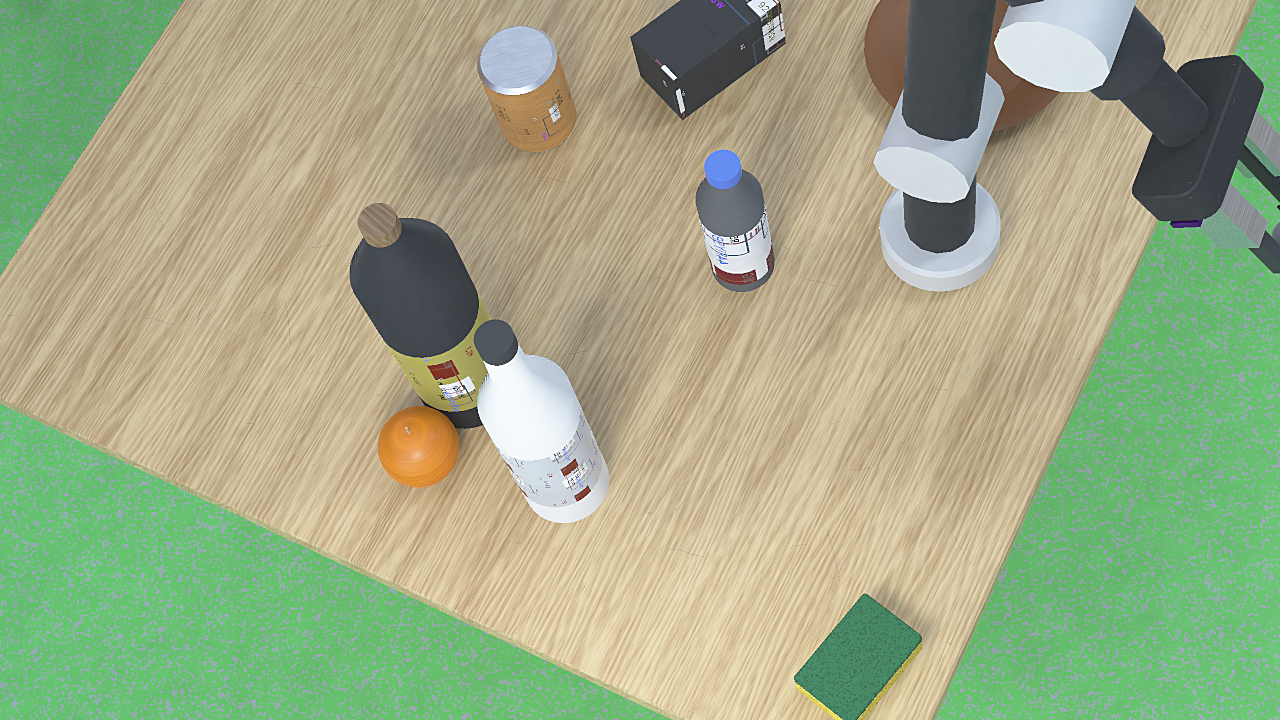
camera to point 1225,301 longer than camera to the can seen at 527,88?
yes
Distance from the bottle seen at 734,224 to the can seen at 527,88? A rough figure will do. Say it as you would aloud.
twenty-five centimetres
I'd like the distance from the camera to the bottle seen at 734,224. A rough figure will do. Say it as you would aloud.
one hundred sixty-three centimetres
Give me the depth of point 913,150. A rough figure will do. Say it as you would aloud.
one hundred fifty-two centimetres
